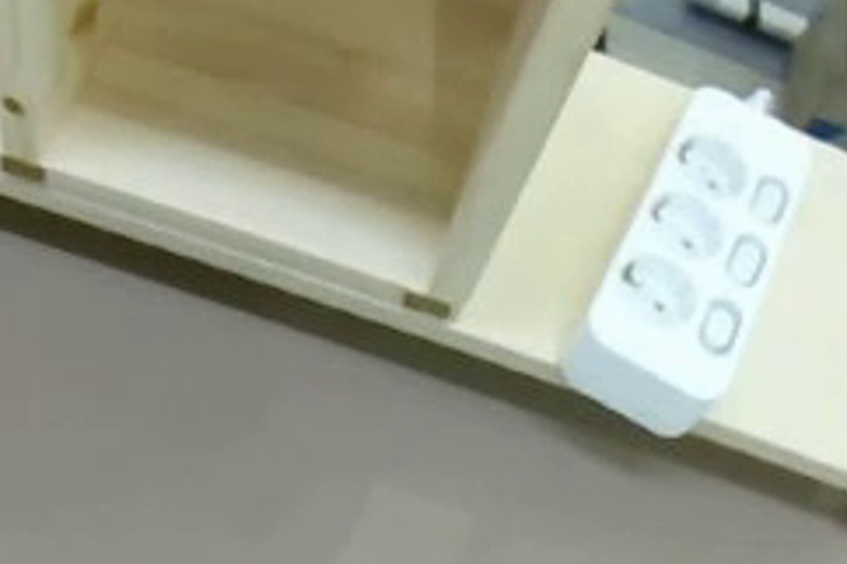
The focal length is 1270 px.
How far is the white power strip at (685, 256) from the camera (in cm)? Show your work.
True size ≈ 6.7 cm
Endpoints: (629, 230), (762, 293)
Size in pixels = √((762 − 629)² + (293 − 230)²) = 147 px
Depth = focal length × true size / size in pixels = 1270 × 6.7 / 147 = 57.9 cm
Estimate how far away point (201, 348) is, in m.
0.588
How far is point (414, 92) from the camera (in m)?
0.586
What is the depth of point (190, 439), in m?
0.569
